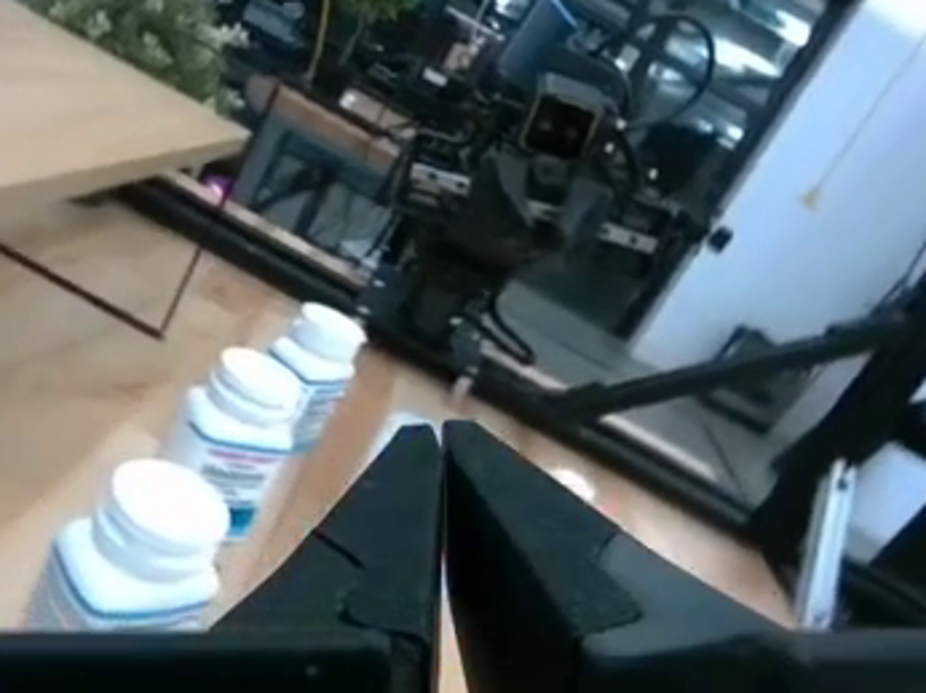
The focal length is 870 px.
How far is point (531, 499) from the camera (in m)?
0.081
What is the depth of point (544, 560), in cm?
6.9
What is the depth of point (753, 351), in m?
0.747
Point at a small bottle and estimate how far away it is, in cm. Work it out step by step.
Location: (129, 568)
Edges: (52, 545), (220, 545)
Size in pixels = 220 - 52 = 168 px
Actual size ~ 5.2 cm
Depth = focal length * actual size / size in pixels = 870 * 5.2 / 168 = 26.9 cm
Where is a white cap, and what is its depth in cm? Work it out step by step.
Location: (327, 333)
Edges: (299, 320), (360, 346)
Size in pixels = sqrt((360 - 299)**2 + (346 - 320)**2) = 66 px
Actual size ~ 3.8 cm
Depth = focal length * actual size / size in pixels = 870 * 3.8 / 66 = 50.1 cm
